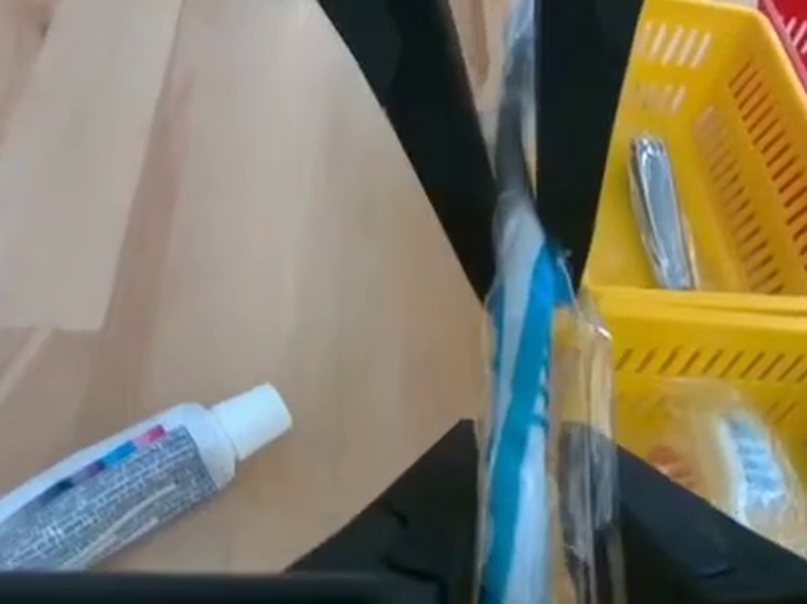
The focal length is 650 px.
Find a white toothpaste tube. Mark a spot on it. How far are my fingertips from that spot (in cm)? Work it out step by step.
Where the fingertips would meet: at (537, 444), depth ≈ 10.9 cm
White toothpaste tube: at (137, 478), depth ≈ 16.2 cm
Forward = object depth - fingertip depth = 16.2 - 10.9 = 5.3 cm
Right of the fingertips ≈ -9.4 cm
Down from the fingertips ≈ 1.8 cm
Distance = √(forward² + right² + down²) = √(5.3² + (-9.4)² + 1.8²) = 10.9 cm
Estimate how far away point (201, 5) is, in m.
0.284
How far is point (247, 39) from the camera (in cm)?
28.0
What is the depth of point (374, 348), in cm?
22.0
